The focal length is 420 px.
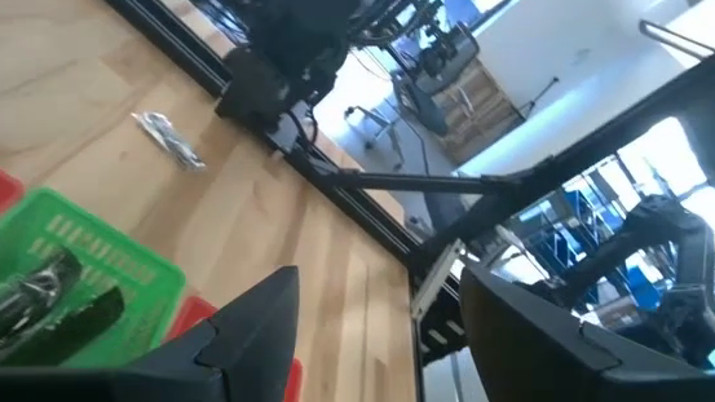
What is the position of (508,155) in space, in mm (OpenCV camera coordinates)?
(1582, -472, 4421)

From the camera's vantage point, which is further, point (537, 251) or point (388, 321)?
point (537, 251)

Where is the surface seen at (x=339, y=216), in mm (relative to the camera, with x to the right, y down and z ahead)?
(-29, 25, 667)

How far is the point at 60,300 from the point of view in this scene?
0.886ft

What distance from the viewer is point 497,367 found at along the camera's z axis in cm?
8.6

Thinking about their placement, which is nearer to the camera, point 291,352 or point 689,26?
point 291,352

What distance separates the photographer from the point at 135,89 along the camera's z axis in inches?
18.52

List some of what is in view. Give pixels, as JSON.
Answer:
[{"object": "green mesh basket", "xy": [75, 266]}]

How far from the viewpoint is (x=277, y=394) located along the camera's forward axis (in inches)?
3.20

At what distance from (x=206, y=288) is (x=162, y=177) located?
0.419ft

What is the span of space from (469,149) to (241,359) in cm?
488.5

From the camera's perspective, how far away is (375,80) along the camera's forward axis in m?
3.651

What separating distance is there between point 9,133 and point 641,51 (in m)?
4.820

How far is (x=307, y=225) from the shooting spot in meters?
0.582

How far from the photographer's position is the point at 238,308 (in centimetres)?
7.6

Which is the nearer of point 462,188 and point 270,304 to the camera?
point 270,304

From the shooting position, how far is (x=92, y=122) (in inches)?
15.66

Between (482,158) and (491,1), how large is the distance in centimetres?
154.0
